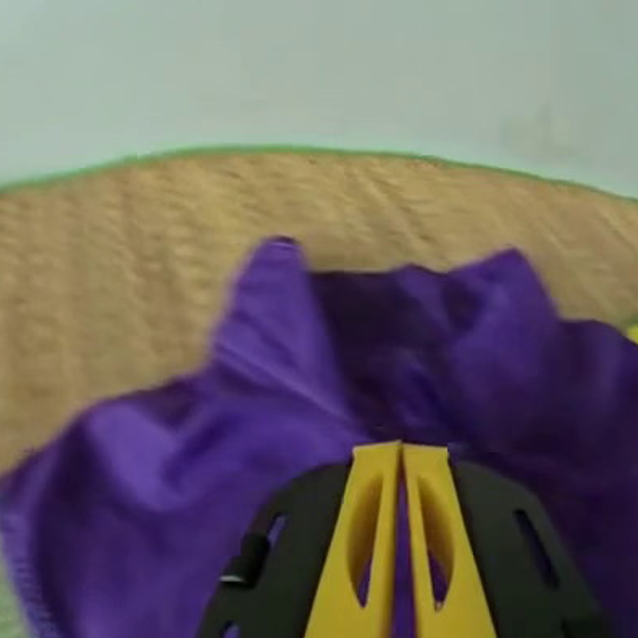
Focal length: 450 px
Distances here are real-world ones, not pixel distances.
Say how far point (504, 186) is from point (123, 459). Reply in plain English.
About 63.5 cm apart.
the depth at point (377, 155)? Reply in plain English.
Around 61.2 cm.
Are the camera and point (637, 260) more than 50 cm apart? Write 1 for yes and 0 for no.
1
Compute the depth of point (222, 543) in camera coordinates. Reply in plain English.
Roughly 23.1 cm from the viewpoint.
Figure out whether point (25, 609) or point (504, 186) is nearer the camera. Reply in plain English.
Point (25, 609) is the nearer one.
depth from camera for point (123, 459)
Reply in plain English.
Its depth is about 24.9 cm.
